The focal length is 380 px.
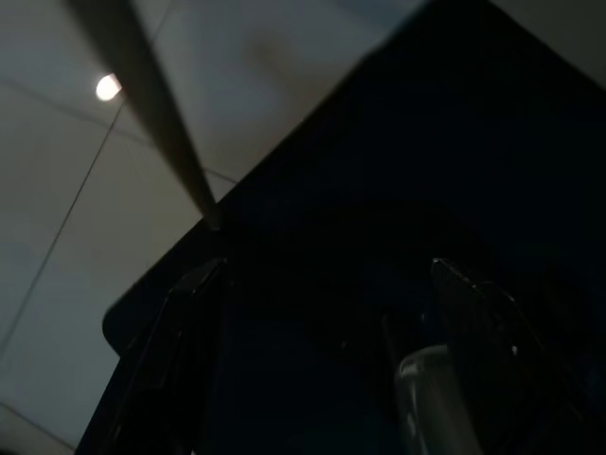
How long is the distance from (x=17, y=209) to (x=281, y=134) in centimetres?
60.9

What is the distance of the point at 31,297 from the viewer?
0.800m

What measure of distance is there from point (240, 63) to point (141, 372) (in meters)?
0.833

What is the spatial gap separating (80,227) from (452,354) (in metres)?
0.887

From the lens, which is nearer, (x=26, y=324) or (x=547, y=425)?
(x=547, y=425)

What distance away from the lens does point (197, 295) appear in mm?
80

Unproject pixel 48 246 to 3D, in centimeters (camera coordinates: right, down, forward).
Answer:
(-54.4, 3.7, 81.5)

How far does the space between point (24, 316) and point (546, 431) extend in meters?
0.974

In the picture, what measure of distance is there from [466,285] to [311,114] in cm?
72.0

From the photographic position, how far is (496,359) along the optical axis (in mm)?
75

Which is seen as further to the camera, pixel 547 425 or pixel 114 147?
pixel 114 147

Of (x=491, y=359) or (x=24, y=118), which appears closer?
(x=491, y=359)

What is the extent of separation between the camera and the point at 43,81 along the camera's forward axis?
2.836 ft

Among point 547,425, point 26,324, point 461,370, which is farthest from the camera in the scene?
point 26,324

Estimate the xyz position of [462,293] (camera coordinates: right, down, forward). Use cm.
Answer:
(3.8, 1.5, 9.1)

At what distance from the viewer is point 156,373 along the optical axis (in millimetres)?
67

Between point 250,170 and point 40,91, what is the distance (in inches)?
21.27

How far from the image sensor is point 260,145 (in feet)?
2.532

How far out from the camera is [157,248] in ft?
2.542

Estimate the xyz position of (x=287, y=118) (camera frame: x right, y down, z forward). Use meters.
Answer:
(-0.029, -0.224, 0.775)

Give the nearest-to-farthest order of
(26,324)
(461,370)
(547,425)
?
(547,425) → (461,370) → (26,324)

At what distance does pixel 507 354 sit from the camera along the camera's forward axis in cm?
7.3

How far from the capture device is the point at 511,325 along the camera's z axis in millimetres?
75
